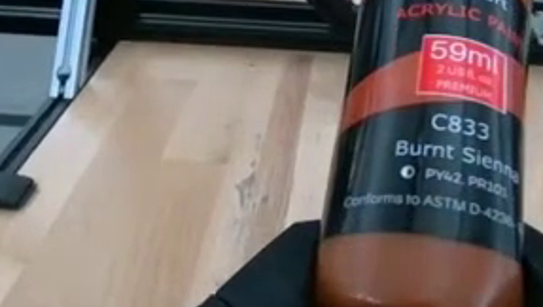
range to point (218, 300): 8 centimetres.
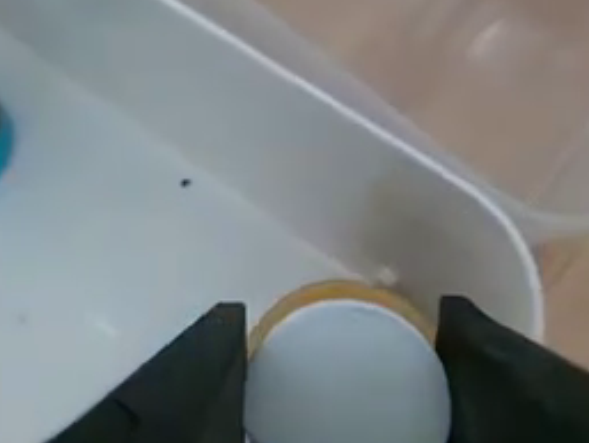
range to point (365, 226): 18 centimetres.
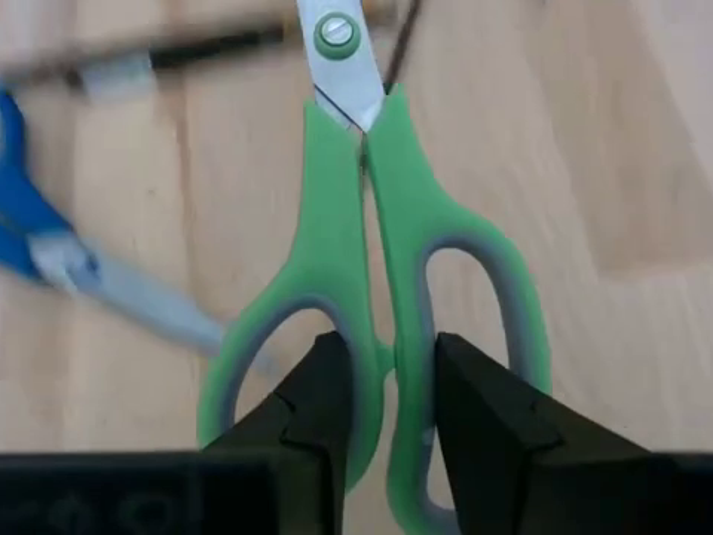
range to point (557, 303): 16 centimetres.
